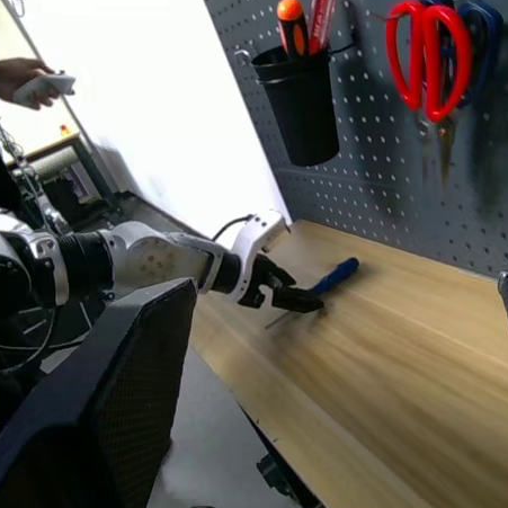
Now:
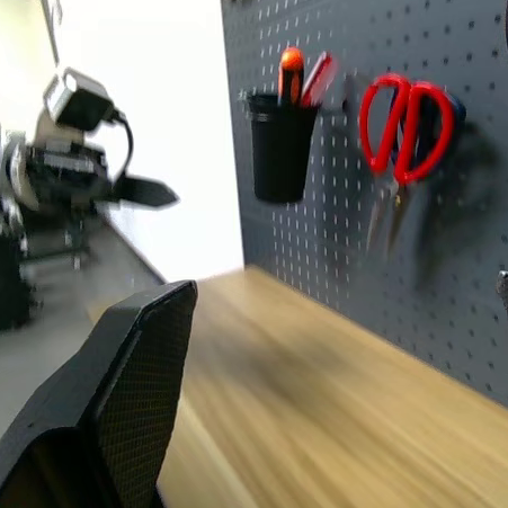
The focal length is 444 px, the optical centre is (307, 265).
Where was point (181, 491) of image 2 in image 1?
[309, 465]
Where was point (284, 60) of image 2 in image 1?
[281, 10]
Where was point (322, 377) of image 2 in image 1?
[405, 322]
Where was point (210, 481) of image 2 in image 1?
[331, 450]
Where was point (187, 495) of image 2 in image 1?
[315, 467]
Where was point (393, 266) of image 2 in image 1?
[449, 194]
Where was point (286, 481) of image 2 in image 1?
[402, 435]
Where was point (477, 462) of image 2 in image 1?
out of view
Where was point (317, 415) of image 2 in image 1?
[411, 362]
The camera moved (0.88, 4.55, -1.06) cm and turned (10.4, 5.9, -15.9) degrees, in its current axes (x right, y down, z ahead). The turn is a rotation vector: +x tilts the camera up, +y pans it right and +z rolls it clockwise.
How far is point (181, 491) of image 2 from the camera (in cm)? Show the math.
Match in image 1: (309, 465)
Lens distortion: small
With the camera's turn undone = (309, 465) rotated by (-10.4, -5.9, 15.9) degrees = (188, 559)
Shift in y = 559 - 491 = 68 px
Pixels from centre = 559 - 265 = 294 px
Depth = (focal length * move down - pixels from centre * move ahead) / shift = (444 * 4.55 - 294 * (-1.06)) / 68 = (2020.2 - (-311.64)) / 68 = 2331.84 / 68 = 34.3 cm
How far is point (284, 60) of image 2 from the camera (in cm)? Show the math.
Match in image 1: (281, 10)
Lens distortion: small
With the camera's turn undone = (281, 10) rotated by (-10.4, -5.9, 15.9) degrees = (294, 103)
Shift in y = 103 - 60 = 43 px
Pixels from centre = 103 - 265 = -162 px
Depth = (focal length * move down - pixels from centre * move ahead) / shift = (444 * 4.55 - (-162) * (-1.06)) / 43 = (2020.2 - 171.72) / 43 = 1848.48 / 43 = 43.0 cm
